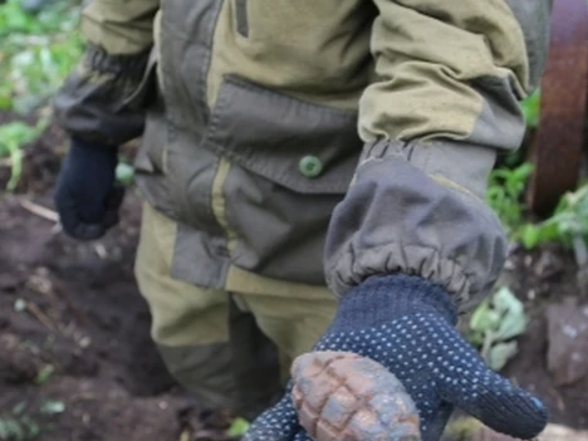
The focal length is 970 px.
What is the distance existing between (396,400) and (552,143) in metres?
1.84

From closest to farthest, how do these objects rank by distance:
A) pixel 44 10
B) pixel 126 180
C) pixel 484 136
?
pixel 484 136
pixel 126 180
pixel 44 10

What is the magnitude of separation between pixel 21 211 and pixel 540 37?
266 centimetres

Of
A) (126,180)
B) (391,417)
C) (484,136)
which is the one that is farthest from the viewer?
(126,180)

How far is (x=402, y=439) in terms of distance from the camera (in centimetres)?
109

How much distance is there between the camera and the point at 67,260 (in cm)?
335

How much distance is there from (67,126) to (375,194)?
109 cm

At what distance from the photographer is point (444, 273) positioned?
121 centimetres

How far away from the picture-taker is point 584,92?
8.86 feet

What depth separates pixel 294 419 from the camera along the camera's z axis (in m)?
1.22

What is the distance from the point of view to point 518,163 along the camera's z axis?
11.2ft

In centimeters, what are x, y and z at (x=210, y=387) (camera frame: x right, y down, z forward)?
(-18, 37, 219)

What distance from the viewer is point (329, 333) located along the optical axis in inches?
47.7

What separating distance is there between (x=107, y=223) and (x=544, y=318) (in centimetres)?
121

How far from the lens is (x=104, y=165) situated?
2.26 meters

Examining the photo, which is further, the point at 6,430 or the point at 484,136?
the point at 6,430

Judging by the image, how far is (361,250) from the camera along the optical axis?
1223mm

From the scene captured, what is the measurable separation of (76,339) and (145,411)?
42cm

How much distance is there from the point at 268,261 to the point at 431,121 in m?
0.58

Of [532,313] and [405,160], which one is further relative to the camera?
[532,313]

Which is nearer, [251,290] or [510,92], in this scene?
[510,92]

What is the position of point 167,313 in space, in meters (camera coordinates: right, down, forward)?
(-0.26, 0.19, 2.07)

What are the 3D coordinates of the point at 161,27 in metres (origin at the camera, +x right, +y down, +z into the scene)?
(-0.23, -0.33, 1.70)
